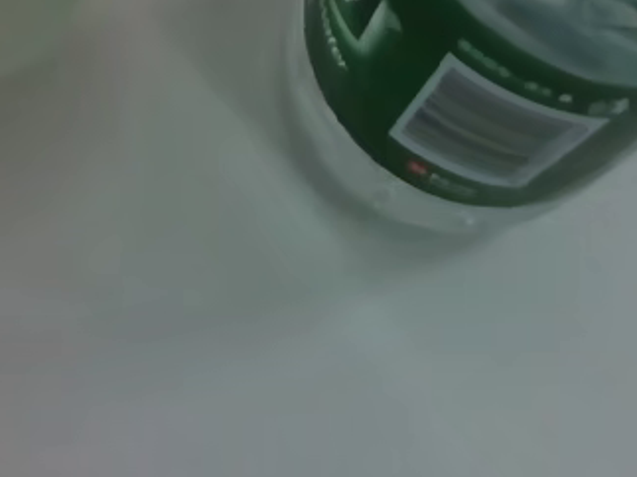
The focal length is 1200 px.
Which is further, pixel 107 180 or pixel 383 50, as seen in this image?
pixel 107 180

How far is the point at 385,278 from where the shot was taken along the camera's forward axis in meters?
0.211

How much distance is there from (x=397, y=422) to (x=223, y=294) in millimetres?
37

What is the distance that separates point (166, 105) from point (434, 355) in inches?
2.54

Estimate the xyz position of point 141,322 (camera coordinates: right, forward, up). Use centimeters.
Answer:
(-3.0, 20.3, -1.4)

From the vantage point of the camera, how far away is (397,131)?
6.90 inches

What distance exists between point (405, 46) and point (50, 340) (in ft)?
0.271

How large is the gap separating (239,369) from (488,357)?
44 mm

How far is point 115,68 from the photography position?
21.1 centimetres

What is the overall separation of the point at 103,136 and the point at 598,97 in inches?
3.76

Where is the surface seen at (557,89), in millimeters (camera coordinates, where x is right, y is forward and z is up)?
(28, 144, 18)

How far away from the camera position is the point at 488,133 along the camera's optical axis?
6.35 inches

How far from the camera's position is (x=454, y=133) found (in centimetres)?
16.6

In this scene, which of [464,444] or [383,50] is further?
[464,444]

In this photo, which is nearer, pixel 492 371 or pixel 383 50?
pixel 383 50

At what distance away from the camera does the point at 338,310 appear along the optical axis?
20.9cm

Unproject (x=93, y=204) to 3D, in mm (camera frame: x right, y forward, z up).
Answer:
(-39, 206, 6)

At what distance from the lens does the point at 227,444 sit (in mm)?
201

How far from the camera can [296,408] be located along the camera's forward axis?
0.204 m

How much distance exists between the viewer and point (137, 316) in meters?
0.203

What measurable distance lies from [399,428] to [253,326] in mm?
31
